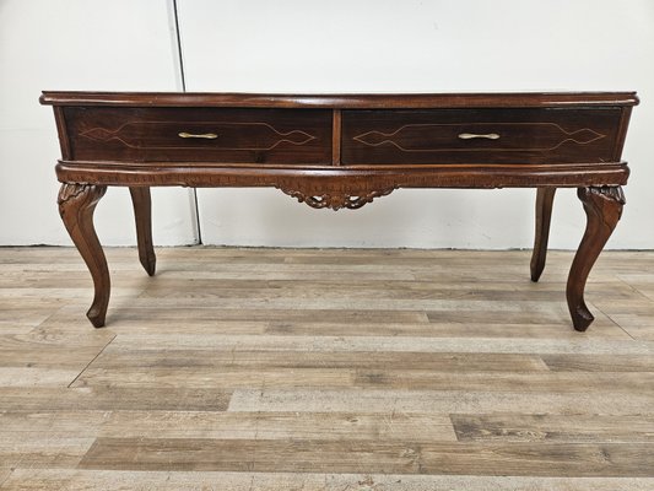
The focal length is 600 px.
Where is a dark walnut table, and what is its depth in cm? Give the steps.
Pixel: (340, 156)
Opposite edges: (65, 156), (620, 156)
Span in pixels = 620 − 65 = 555 px
Real span ≈ 108.4 cm
Depth = focal length × real span / span in pixels = 600 × 108.4 / 555 = 117.2 cm
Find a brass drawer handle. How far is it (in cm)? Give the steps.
Pixel: (199, 135)
Opposite edges: (178, 134), (217, 136)
Span in pixels = √((217 − 178)² + (136 − 134)²) = 39 px
Real span ≈ 7.7 cm
Depth = focal length × real span / span in pixels = 600 × 7.7 / 39 = 118.5 cm
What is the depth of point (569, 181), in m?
1.19
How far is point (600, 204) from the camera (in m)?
1.21
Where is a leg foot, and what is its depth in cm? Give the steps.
Pixel: (87, 241)
Opposite edges: (75, 184), (103, 324)
Span in pixels = √((103 − 75)² + (324 − 184)²) = 143 px
Real span ≈ 29.7 cm
Depth = focal length × real span / span in pixels = 600 × 29.7 / 143 = 124.6 cm
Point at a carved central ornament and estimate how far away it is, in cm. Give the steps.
Pixel: (338, 198)
Opposite edges: (285, 193), (392, 192)
Span in pixels = √((392 − 285)² + (193 − 192)²) = 107 px
Real span ≈ 21.4 cm
Depth = focal length × real span / span in pixels = 600 × 21.4 / 107 = 120.0 cm
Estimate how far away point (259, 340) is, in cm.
129.0
